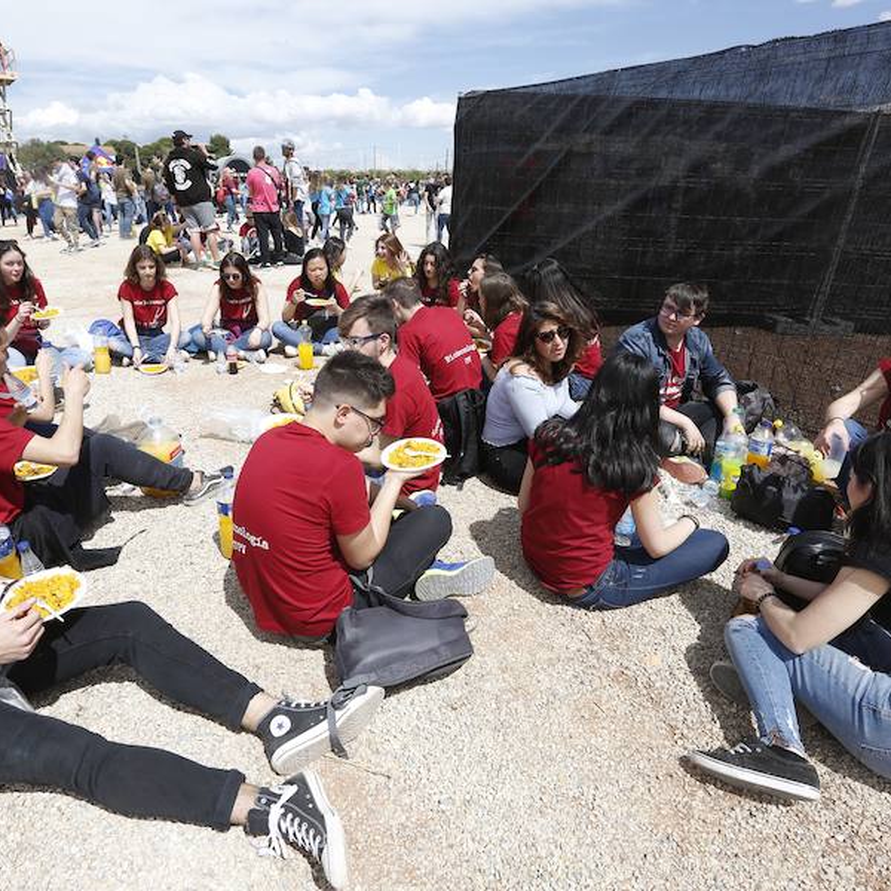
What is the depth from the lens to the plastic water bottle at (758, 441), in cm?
445.3
